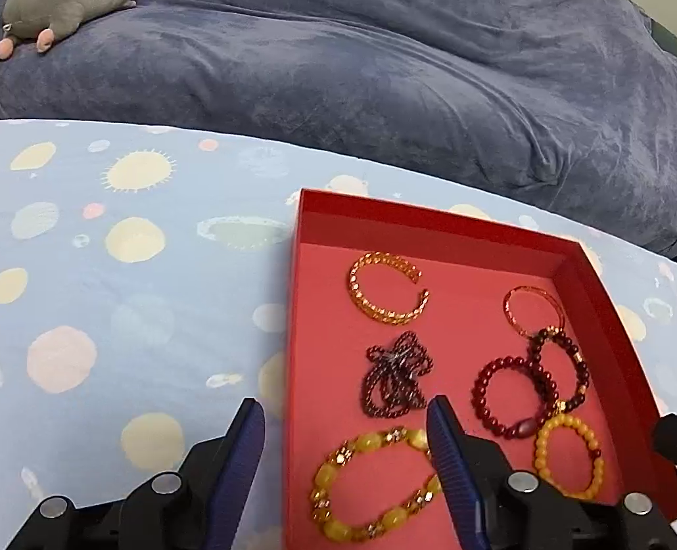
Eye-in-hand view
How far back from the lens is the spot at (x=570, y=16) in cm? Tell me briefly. About 97.2 cm.
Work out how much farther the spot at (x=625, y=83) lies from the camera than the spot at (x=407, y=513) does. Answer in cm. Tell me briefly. The spot at (x=625, y=83) sits 75.6 cm further back.
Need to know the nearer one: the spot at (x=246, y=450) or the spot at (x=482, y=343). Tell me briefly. The spot at (x=246, y=450).
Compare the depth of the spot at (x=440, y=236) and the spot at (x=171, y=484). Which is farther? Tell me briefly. The spot at (x=440, y=236).
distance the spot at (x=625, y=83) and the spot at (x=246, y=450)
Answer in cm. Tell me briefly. They're about 140.9 cm apart.
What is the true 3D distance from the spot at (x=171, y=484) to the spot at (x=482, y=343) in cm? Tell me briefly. Close to 24.1 cm.
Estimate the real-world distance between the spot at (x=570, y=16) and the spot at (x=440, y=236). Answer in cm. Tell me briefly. About 127.4 cm.
